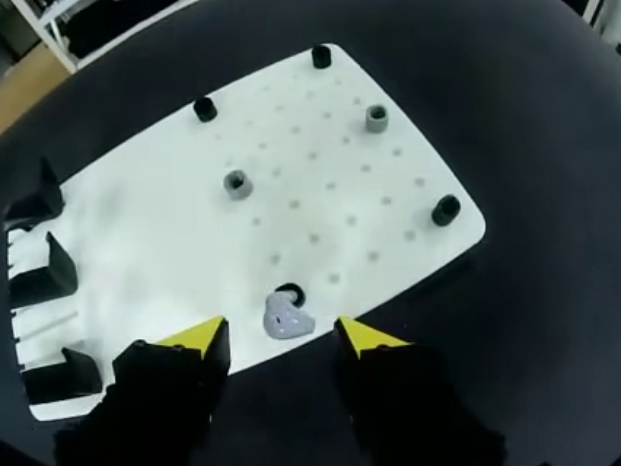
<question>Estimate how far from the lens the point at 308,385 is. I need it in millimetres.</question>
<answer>It's about 126 millimetres away.</answer>
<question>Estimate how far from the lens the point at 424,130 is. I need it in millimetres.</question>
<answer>It's about 162 millimetres away.</answer>
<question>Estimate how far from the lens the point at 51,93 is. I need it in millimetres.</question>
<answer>It's about 233 millimetres away.</answer>
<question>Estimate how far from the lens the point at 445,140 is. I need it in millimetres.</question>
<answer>It's about 159 millimetres away.</answer>
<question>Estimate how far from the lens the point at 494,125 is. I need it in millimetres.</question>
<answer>It's about 159 millimetres away.</answer>
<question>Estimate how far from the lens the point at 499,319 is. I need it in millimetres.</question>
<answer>It's about 125 millimetres away.</answer>
